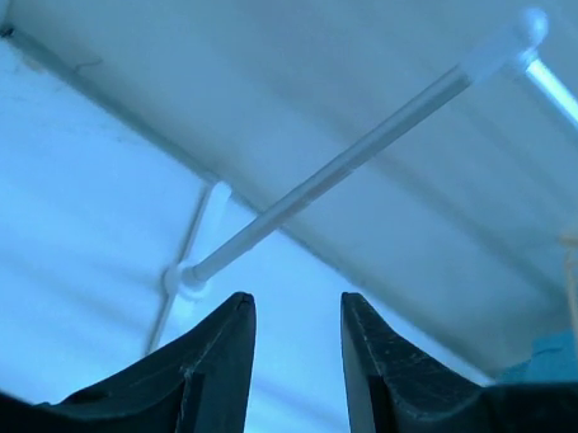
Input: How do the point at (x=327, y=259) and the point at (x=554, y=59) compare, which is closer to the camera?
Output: the point at (x=554, y=59)
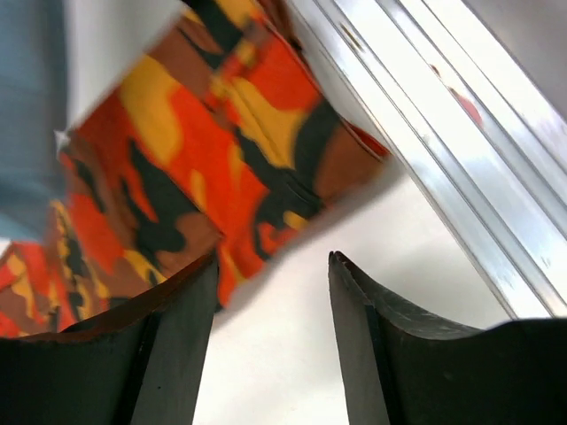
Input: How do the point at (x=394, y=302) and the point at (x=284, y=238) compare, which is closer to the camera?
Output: the point at (x=394, y=302)
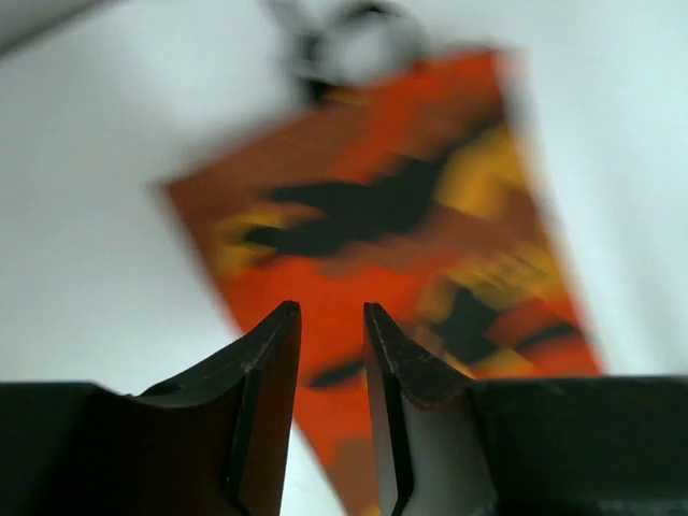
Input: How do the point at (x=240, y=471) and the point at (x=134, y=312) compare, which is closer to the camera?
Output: the point at (x=240, y=471)
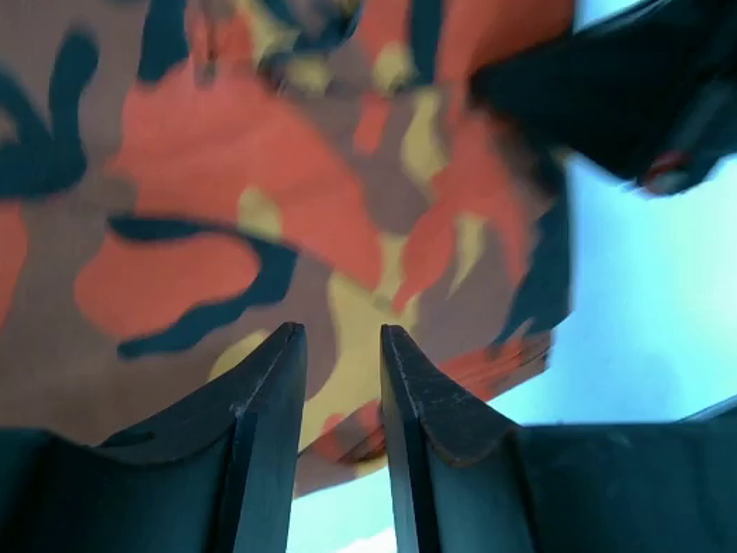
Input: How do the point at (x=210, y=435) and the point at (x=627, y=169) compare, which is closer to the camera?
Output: the point at (x=210, y=435)
